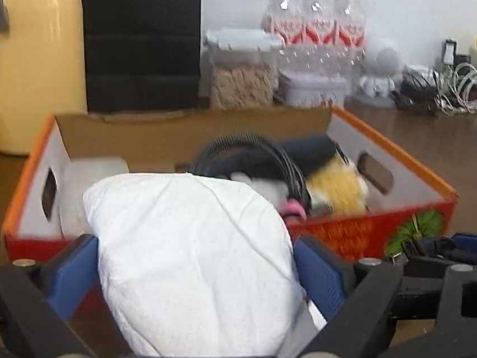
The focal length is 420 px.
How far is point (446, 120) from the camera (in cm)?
69.5
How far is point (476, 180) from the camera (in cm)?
46.3
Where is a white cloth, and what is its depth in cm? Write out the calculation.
Location: (196, 269)
Edge pixels: (99, 267), (293, 263)
Span in the image = √((293 − 99)² + (267 − 263)²) = 194 px
Real span ≈ 6.8 cm
Distance = focal length × real span / span in the image = 420 × 6.8 / 194 = 14.7 cm
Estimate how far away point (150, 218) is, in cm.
15.7
